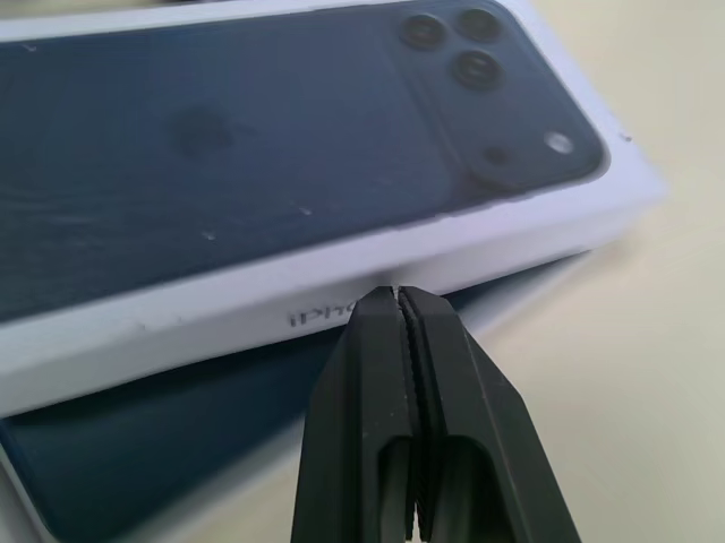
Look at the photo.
Could you estimate how much farther the spot at x=434, y=242 is from the camera than the spot at x=383, y=363 (cm)? Roughly is fine. Write numbers in words.
three centimetres
Could you estimate how much farther the spot at x=461, y=251 is from the camera than the spot at x=421, y=527 (cm)? Roughly is fine. Write numbers in words.
three centimetres
Could you estimate how much farther the spot at x=429, y=161 is from the camera than the spot at x=180, y=334 (cm)? Roughly is fine. Write numbers in words.
two centimetres
For this image, determine the depth of the spot at x=427, y=63. I need it in cm. Roughly is fine. Write numbers in words.
twelve centimetres
